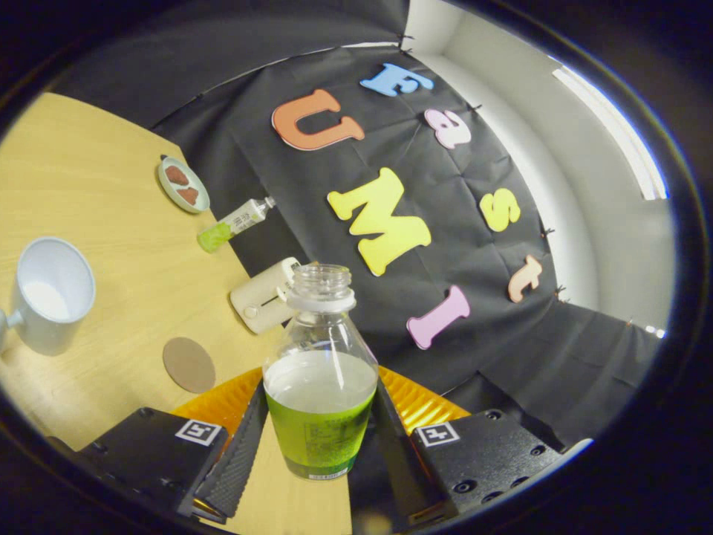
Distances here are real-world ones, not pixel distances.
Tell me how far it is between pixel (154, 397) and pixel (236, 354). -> about 241 millimetres
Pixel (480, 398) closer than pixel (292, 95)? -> no
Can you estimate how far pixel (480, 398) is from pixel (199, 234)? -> about 1226 millimetres
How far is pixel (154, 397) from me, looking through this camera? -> about 157 millimetres
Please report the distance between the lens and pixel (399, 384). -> about 116 millimetres
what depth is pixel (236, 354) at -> about 397 millimetres
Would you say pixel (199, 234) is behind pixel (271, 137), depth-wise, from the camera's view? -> no
